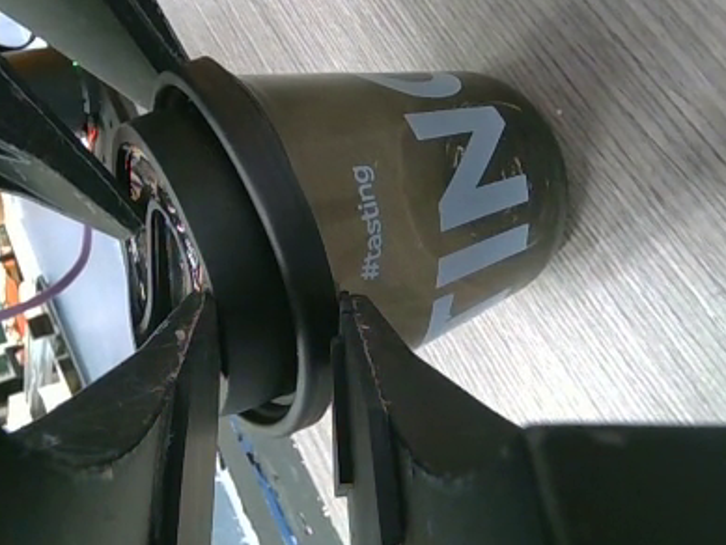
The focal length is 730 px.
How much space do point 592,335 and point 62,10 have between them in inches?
6.44

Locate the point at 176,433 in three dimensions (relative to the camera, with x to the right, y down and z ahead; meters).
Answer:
(-0.022, 0.019, 0.085)

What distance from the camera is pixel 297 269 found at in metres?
0.14

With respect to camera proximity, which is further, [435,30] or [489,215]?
[435,30]

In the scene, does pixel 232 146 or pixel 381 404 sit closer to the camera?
pixel 381 404

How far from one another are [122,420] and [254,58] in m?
0.26

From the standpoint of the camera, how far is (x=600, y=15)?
18.0 centimetres

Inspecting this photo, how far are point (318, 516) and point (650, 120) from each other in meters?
0.29

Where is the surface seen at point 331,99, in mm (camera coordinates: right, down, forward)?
(-7, -38, 159)

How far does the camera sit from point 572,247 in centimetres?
20.7

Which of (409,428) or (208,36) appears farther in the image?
(208,36)

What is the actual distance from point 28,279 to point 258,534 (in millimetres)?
586

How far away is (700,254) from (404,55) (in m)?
0.11

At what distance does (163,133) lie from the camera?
0.14m

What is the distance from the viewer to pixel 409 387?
95mm

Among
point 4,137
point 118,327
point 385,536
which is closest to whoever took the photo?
point 385,536

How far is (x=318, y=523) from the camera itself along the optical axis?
1.297 feet

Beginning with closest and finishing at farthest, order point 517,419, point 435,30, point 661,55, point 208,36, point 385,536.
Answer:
point 385,536
point 661,55
point 435,30
point 517,419
point 208,36

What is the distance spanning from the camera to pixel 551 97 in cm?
19.8

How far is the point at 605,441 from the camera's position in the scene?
0.04 metres

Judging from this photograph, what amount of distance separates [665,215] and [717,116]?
27 mm

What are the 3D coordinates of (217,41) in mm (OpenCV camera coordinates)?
(-70, -111, 340)

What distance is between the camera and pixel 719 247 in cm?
17.4
